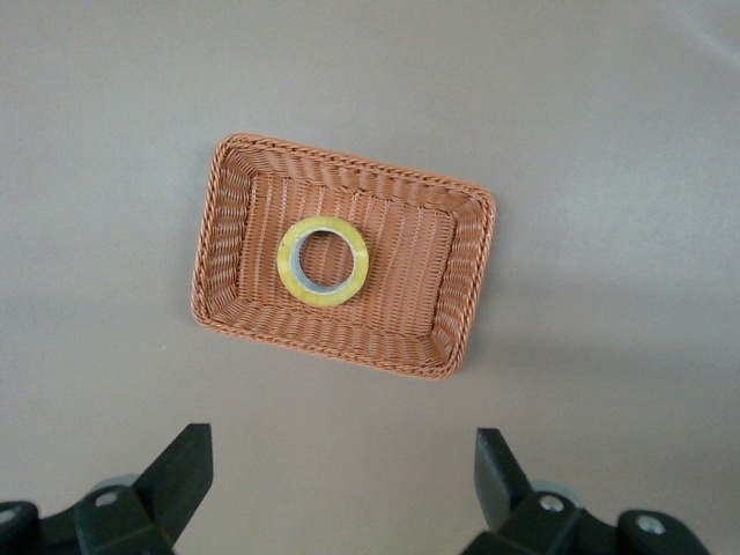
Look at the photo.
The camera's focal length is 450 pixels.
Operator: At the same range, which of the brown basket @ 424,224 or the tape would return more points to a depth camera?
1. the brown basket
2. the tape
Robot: 1
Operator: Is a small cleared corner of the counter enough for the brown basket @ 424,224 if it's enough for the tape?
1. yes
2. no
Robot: 2
